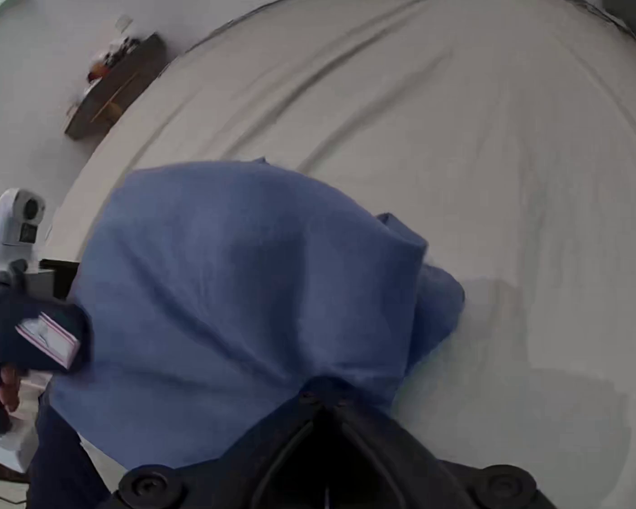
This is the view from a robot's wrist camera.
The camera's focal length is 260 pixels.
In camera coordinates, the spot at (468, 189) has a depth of 12.3 cm.
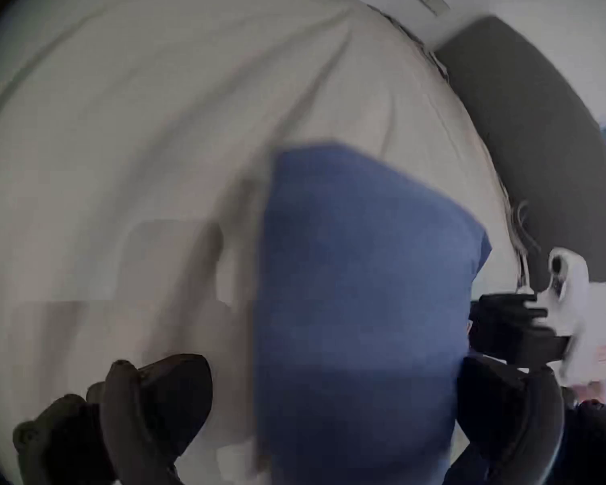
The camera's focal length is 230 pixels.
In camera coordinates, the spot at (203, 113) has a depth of 13.5 cm.
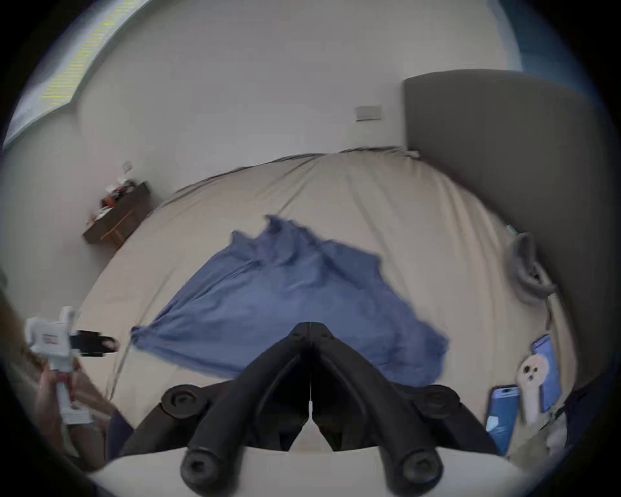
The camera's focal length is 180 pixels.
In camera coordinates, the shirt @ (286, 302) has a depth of 34.7 cm.
